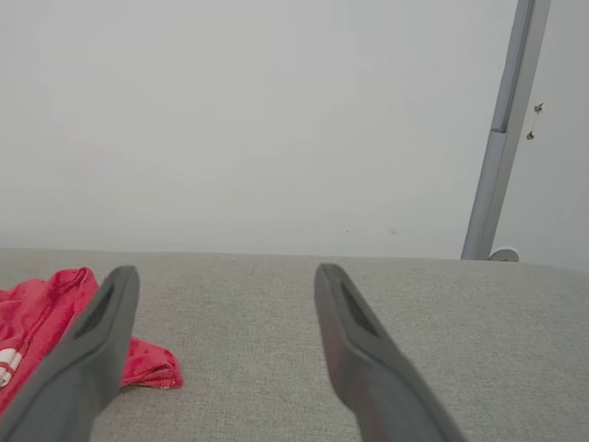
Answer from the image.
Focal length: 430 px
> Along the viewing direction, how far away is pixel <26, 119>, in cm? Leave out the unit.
56.1
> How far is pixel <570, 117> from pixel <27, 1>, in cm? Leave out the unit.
76.3
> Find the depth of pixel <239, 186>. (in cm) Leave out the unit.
62.9
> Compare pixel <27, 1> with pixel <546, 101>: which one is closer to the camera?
pixel <27, 1>
